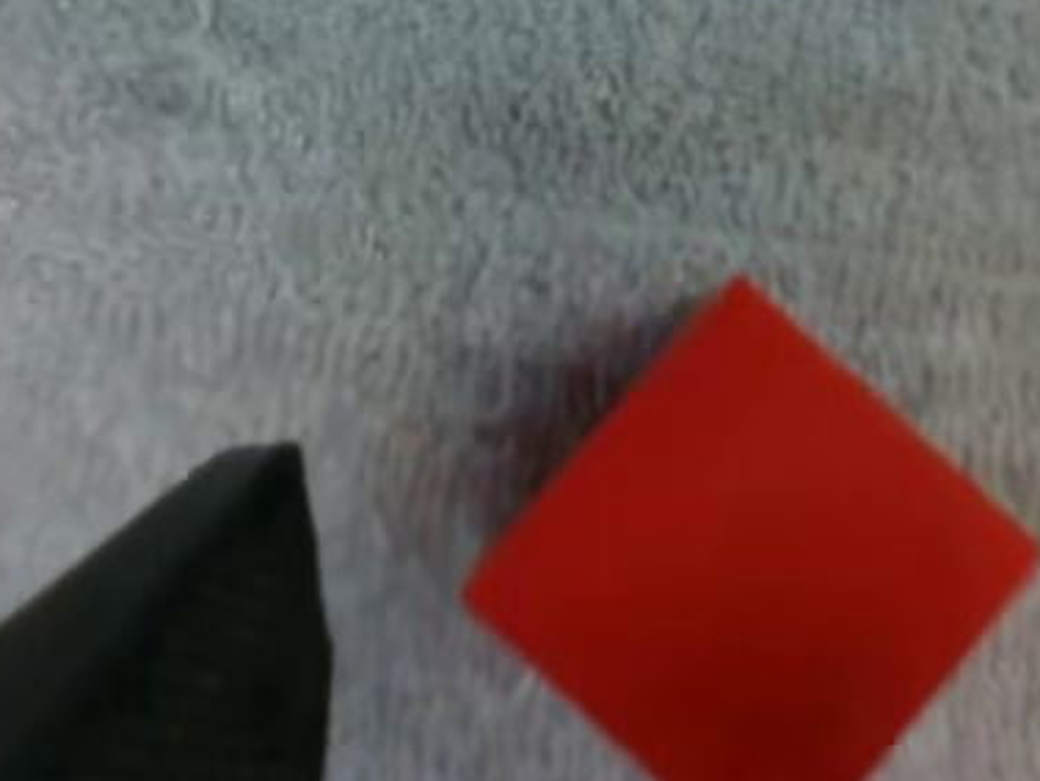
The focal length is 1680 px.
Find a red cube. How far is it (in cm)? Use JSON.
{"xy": [757, 569], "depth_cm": 15.2}
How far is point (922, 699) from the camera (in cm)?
15.2
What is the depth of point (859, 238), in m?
0.195
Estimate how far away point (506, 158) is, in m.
0.192
